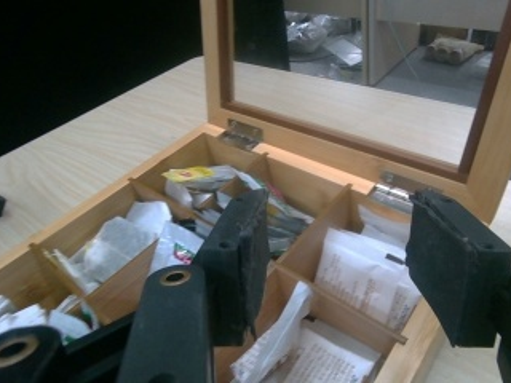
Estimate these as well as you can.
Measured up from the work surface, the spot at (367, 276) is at 55 millimeters.
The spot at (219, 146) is 66 millimeters above the work surface.
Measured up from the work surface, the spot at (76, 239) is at 62 millimeters.
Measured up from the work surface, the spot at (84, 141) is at 0 millimeters.
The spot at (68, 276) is 72 millimeters above the work surface.
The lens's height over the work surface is 221 millimeters.
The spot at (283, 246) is 77 millimeters above the work surface.
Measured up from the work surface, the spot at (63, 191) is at 0 millimeters.
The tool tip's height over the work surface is 138 millimeters.
